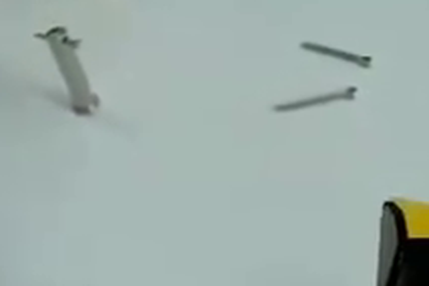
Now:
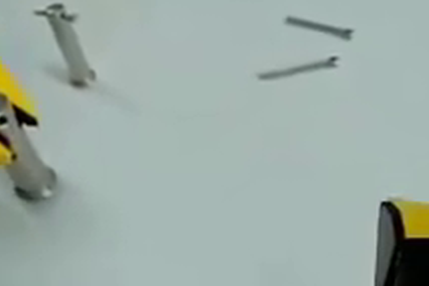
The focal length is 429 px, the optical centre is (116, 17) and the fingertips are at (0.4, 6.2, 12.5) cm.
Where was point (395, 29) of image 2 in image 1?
[409, 49]
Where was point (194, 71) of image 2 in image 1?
[203, 98]
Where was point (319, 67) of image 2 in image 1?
[337, 98]
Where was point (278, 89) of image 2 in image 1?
[293, 120]
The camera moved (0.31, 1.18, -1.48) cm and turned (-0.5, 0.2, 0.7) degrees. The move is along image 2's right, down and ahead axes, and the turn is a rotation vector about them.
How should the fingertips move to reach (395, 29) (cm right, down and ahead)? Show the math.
In image 1: (409, 49)
Lens distortion: too large to triangulate
Depth by eye ≈ 25.3 cm
Right of the camera ≈ 19.4 cm
Down from the camera ≈ 0.8 cm
From the fingertips = (right, down, depth) - fingertips = (19.4, 0.8, 25.3) - (0.4, 6.2, 12.5) = (19.0, -5.4, 12.8) cm
Between the fingers? no
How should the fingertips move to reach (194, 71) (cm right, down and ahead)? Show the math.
In image 1: (203, 98)
Lens distortion: small
Corrected for the turn = (203, 98) rotated by (0.5, -0.2, -0.7) degrees = (202, 93)
Parallax in y = 93 - 71 = 22 px
Pixels from centre = 93 - 17 = 76 px
Depth = (focal length · move down - pixels from centre · move ahead) / parallax = (429 · 1.18 - 76 · (-1.48)) / 22 = (506.22 - (-112.48)) / 22 = 618.7 / 22 = 28.1 cm
Right of the camera = (x - centre x) · depth / focal length = (194 - 116) · 28.1 / 429 = 5.1 cm
Down from the camera = (y - centre y) · depth / focal length = (71 - 17) · 28.1 / 429 = 3.5 cm
From the fingertips = (right, down, depth) - fingertips = (5.1, 3.5, 28.1) - (0.4, 6.2, 12.5) = (4.7, -2.7, 15.6) cm
Between the fingers? no
